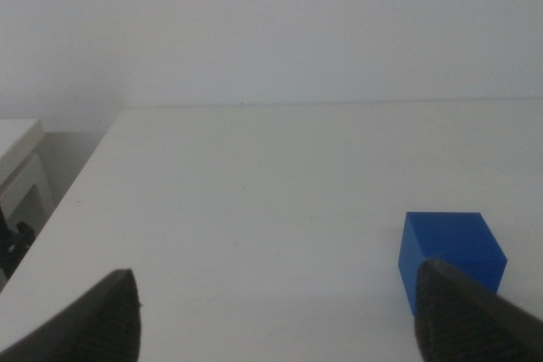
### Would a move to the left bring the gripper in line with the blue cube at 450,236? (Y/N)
N

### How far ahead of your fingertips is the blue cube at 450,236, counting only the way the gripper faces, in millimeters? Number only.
165

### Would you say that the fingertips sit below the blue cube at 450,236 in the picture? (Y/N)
Y

